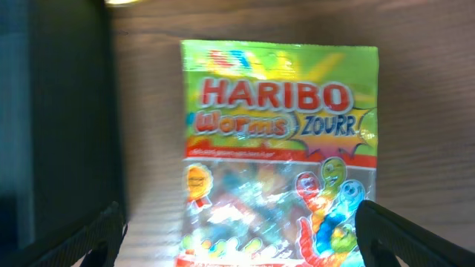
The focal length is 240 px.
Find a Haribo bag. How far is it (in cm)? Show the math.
Position in the image: (279, 173)
Edge pixels: (185, 153), (375, 158)
Span in pixels = sqrt((375 - 185)^2 + (158 - 153)^2) = 190 px
Actual span ≈ 13.1 cm
Distance from the camera = focal length * actual span / span in pixels = 240 * 13.1 / 190 = 16.5 cm
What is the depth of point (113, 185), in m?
0.177
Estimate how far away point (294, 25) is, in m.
0.194
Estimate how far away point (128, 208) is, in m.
0.189
